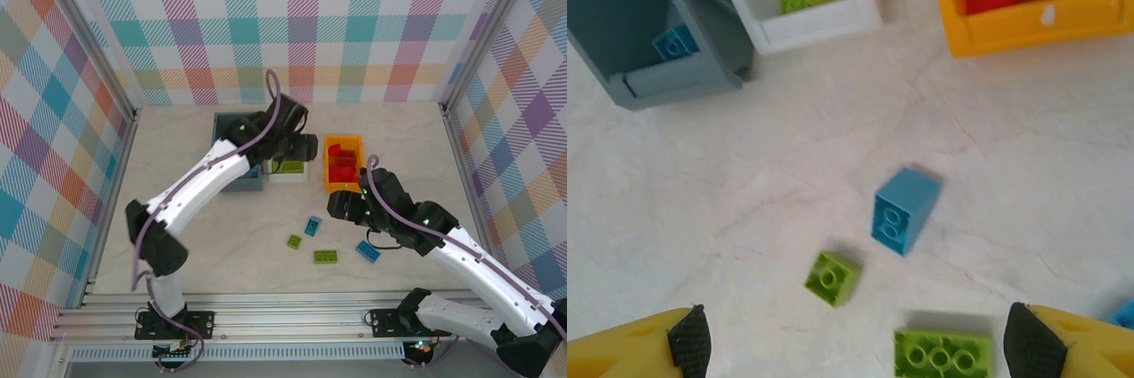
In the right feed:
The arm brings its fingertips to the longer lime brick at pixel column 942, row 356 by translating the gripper 0.060 m to the right, 0.162 m down and 0.127 m forward.
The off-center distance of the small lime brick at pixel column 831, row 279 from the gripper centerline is 0.016 m to the left.
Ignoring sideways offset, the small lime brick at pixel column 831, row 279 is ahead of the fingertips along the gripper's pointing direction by 0.186 m.
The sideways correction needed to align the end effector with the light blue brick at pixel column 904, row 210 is 0.035 m to the right.
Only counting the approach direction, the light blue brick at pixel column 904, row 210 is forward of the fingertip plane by 0.176 m.
